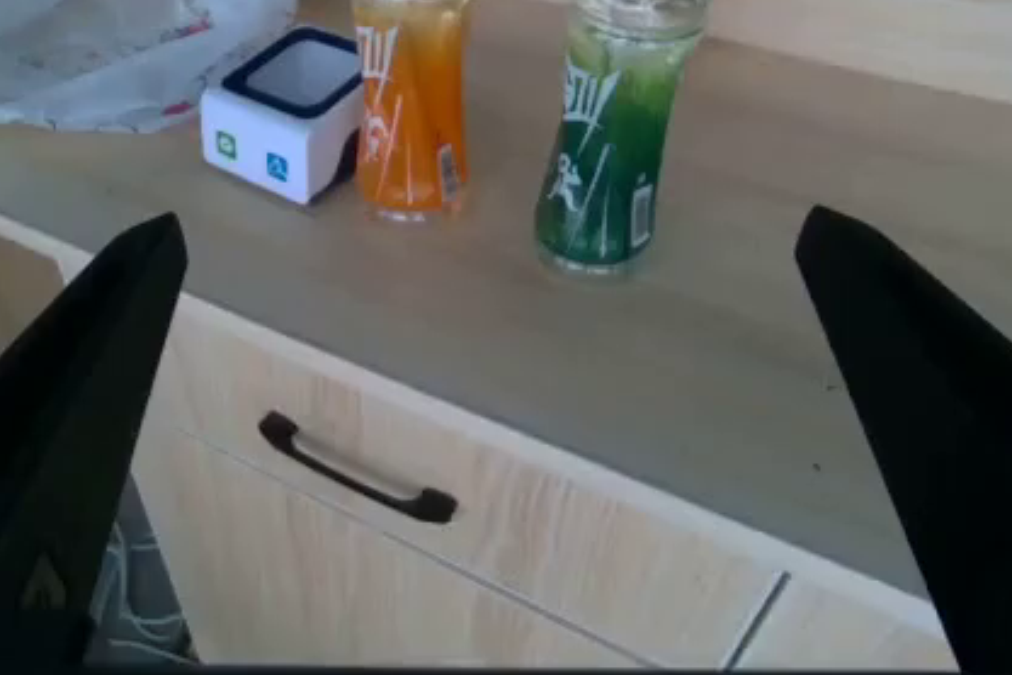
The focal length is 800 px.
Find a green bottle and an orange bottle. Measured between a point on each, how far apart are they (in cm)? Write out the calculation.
Green bottle: at (620, 71), depth ≈ 38.9 cm
Orange bottle: at (408, 40), depth ≈ 42.5 cm
Difference in the image plane ≈ 10.7 cm
Depth difference = 42.5 - 38.9 = 3.6 cm
Distance = √(difference in the image plane² + depth difference²) = √(10.7² + 3.6²) = 11.3 cm
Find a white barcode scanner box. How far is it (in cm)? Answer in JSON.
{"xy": [280, 115], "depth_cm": 50.7}
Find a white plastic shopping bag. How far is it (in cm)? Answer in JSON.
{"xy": [81, 1], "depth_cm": 76.1}
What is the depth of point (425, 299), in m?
0.482
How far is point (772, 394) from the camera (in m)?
0.439
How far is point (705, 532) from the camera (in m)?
0.388
